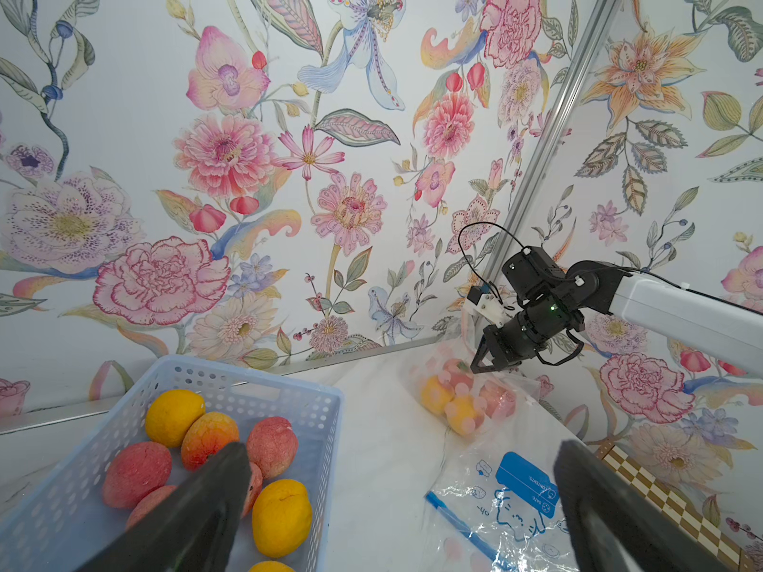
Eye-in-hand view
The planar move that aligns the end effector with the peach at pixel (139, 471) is 273mm to the left and 228mm down.
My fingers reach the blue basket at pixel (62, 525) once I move 321mm to the left, 243mm down and 109mm forward.
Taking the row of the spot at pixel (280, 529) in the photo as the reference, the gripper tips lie above it.
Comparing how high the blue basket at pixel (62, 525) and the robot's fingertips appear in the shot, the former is lower.
